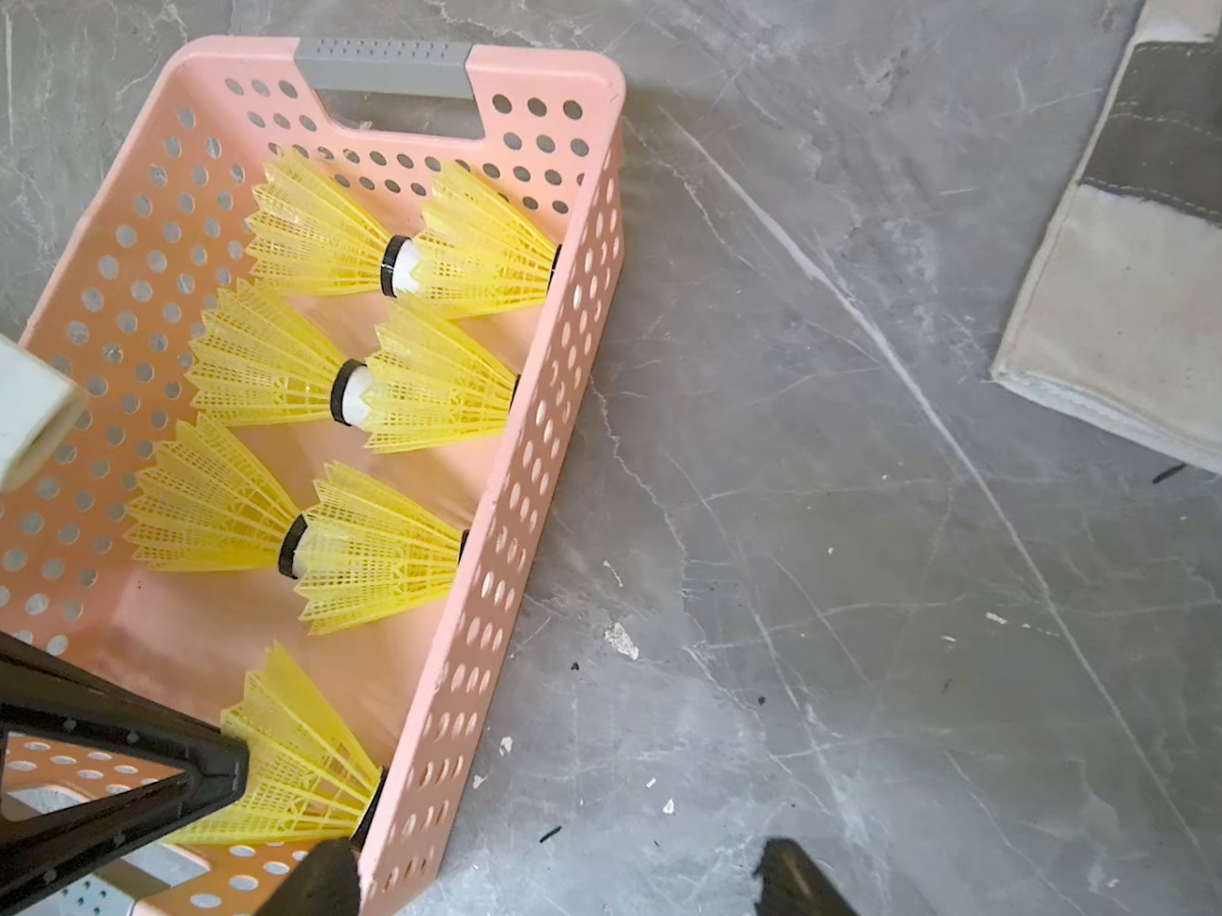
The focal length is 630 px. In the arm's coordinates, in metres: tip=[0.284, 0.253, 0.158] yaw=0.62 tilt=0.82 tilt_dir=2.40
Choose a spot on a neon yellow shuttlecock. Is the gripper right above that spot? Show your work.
Neon yellow shuttlecock: at (488, 253)
Where the gripper would land: (637, 804)
Gap right in the picture ≈ -0.050 m
Gap up in the picture ≈ 0.205 m
Picture right, in the arm's axes = (cos(yaw), sin(yaw)) = (cos(0.62), sin(0.62)) = (0.814, 0.581)
Picture up, in the arm's axes = (-sin(yaw), cos(yaw)) = (-0.581, 0.814)
Move = gap right * picture right + gap up * picture up = -0.050 * (0.814, 0.581) + 0.205 * (-0.581, 0.814) = (-0.160, 0.138) m
Goal = tip + move = (0.284, 0.253) + (-0.160, 0.138) = (0.124, 0.391) m
Distance to move = sqrt((-0.160)^2 + 0.138^2) = 0.211 m
Lined up (within 0.02 m)? 0.211 >= 0.02, so no
